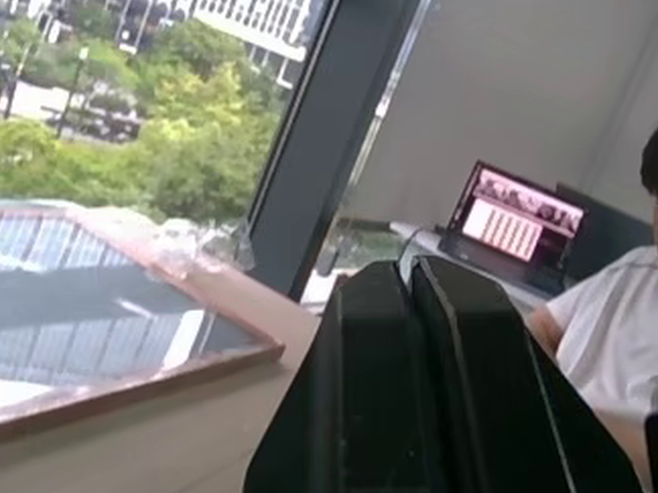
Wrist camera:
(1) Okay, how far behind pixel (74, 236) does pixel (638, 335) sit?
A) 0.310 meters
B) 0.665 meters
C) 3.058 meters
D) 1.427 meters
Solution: A)
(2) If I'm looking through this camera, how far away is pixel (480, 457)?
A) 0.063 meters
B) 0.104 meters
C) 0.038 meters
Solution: A)
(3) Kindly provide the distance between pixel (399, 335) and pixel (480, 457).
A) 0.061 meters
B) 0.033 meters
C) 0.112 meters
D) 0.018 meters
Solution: D)
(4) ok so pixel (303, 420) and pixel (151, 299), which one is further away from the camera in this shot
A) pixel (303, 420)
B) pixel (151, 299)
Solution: B)
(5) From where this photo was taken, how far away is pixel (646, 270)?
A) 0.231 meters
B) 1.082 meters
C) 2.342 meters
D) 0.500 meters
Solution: B)
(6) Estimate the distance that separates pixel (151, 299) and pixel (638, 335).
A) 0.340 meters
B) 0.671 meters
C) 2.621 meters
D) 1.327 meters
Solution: B)
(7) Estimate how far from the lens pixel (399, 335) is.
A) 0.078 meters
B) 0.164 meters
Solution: A)
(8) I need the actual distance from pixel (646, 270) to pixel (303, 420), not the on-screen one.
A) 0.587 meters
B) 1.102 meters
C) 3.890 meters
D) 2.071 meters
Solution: B)
